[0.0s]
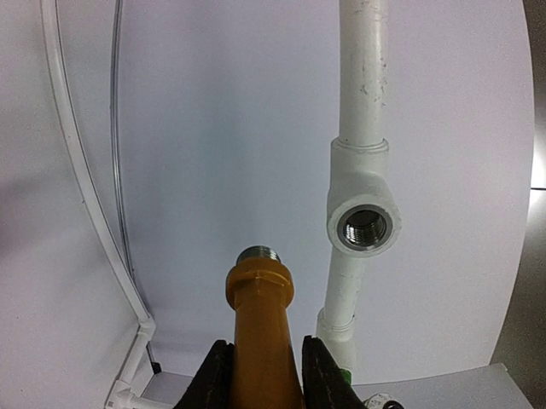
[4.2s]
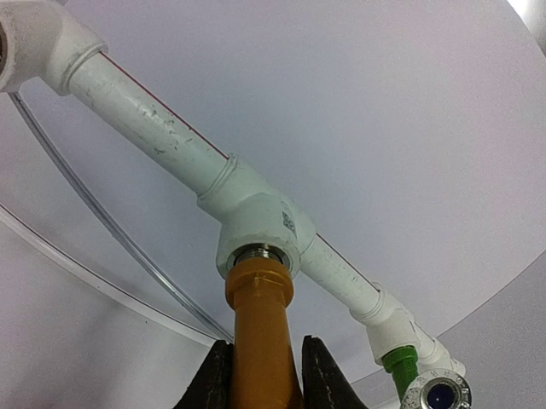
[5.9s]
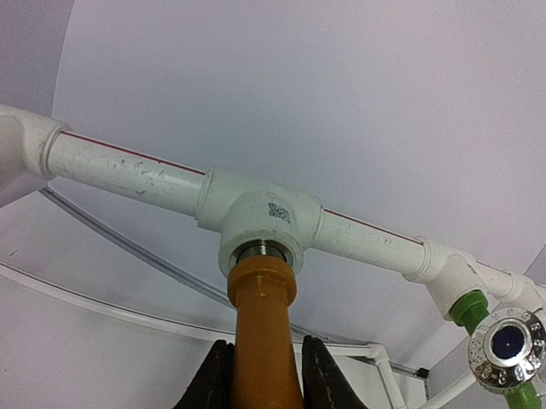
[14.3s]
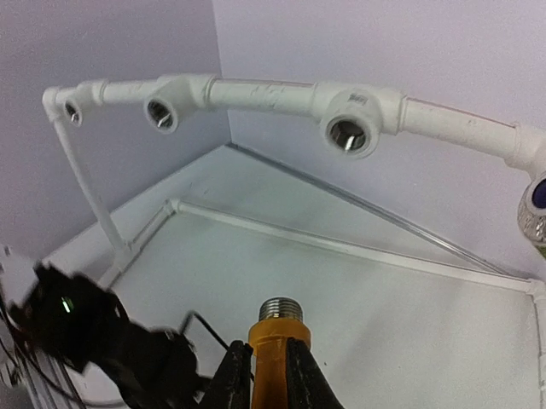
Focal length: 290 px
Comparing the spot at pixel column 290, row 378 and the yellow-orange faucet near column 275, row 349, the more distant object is the yellow-orange faucet near column 275, row 349.
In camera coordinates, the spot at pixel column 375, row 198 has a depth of 694 millimeters.
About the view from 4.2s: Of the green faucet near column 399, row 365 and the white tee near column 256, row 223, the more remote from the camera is the green faucet.
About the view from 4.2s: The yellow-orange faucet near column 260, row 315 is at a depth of 87 millimeters.
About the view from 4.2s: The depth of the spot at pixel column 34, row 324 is 307 millimeters.
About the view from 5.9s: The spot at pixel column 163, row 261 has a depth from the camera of 638 millimeters.
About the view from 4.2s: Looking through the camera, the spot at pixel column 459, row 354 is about 486 millimeters away.
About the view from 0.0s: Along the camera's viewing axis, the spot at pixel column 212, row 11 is 485 millimeters out.
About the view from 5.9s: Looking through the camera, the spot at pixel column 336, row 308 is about 592 millimeters away.
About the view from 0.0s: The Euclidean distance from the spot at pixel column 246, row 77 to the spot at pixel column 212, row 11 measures 162 millimeters.
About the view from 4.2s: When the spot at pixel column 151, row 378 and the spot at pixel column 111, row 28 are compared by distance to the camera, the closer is the spot at pixel column 151, row 378.
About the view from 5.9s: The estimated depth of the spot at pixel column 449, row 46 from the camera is 360 millimeters.
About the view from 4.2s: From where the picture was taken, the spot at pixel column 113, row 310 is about 439 millimeters away.
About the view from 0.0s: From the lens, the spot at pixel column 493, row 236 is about 520 millimeters away.
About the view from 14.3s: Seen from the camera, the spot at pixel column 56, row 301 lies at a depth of 201 millimeters.
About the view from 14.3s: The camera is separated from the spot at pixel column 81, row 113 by 275 millimeters.
